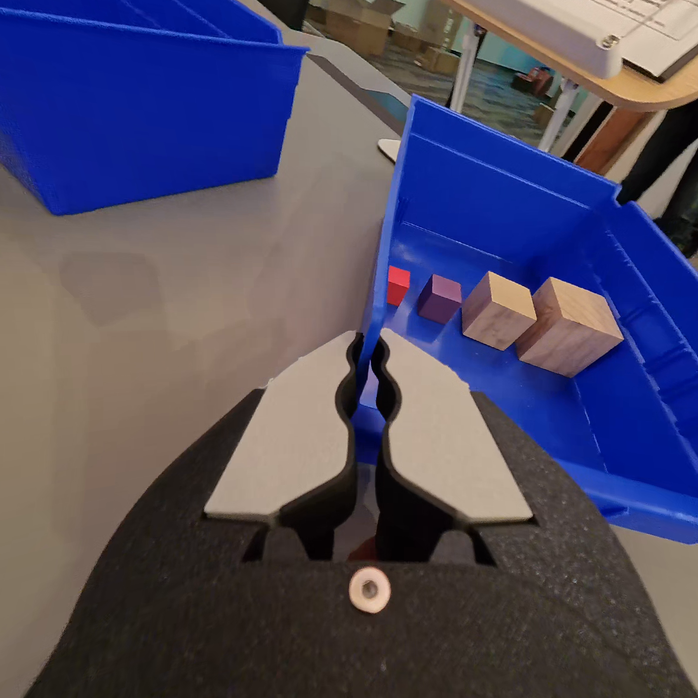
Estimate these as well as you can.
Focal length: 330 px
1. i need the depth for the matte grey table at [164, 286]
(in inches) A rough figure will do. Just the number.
9
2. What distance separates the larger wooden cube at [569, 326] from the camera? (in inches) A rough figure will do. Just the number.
9
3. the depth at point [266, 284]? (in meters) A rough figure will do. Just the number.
0.25
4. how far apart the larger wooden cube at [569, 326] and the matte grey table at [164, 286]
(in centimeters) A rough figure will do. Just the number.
27
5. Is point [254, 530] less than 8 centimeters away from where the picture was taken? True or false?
true
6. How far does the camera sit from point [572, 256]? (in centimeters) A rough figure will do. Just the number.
31
